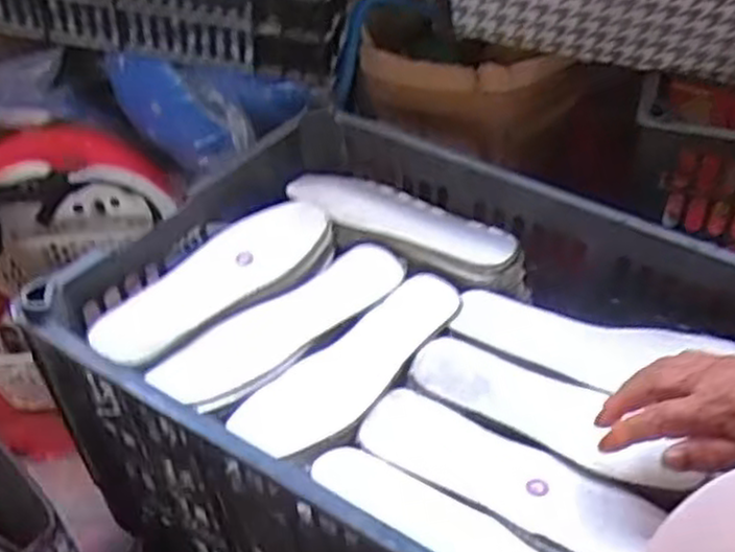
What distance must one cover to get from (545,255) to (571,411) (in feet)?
0.577

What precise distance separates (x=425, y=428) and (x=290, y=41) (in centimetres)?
42.2

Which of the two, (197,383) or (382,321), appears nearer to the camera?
(197,383)

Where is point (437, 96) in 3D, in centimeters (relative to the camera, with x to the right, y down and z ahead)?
(7.6, -18.8, 85.0)

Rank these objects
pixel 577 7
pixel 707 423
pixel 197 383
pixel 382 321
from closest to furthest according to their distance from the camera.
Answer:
1. pixel 707 423
2. pixel 197 383
3. pixel 382 321
4. pixel 577 7

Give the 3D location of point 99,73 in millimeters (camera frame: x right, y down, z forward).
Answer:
(-366, -278, 1164)

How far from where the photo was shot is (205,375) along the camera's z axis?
23.67 inches

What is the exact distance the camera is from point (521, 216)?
0.687 meters

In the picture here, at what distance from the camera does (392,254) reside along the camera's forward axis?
700 mm

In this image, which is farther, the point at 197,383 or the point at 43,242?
the point at 43,242

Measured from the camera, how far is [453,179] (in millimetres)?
712

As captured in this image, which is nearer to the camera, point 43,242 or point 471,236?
point 471,236

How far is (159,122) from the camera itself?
936mm

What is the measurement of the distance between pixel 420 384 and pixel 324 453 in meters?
0.094

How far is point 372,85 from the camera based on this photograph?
35.48 inches

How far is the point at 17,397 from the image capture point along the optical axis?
2.938 feet

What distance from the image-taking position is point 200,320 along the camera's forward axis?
0.643 metres

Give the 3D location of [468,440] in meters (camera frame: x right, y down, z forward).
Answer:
(0.072, 0.116, 0.557)

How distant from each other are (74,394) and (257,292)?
0.517 feet

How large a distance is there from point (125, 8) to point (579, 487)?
62.6 centimetres

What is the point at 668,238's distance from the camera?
23.96 inches

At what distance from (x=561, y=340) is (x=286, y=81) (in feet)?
1.305

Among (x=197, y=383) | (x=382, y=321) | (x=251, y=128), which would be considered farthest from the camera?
(x=251, y=128)
